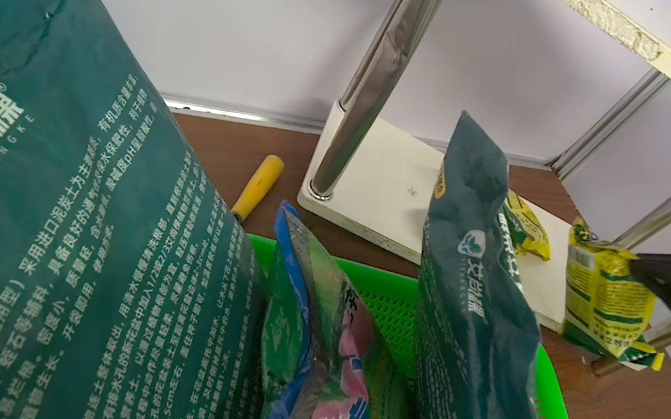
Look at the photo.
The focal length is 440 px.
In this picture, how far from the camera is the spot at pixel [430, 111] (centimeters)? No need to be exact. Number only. 70
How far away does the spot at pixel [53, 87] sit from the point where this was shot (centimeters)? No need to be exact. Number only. 17
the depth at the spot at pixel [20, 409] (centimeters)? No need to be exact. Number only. 14
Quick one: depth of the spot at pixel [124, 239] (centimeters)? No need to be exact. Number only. 19
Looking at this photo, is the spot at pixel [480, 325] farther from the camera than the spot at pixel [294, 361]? No.
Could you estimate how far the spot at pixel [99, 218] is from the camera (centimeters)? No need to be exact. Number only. 18
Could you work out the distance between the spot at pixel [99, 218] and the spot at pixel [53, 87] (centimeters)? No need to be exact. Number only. 5
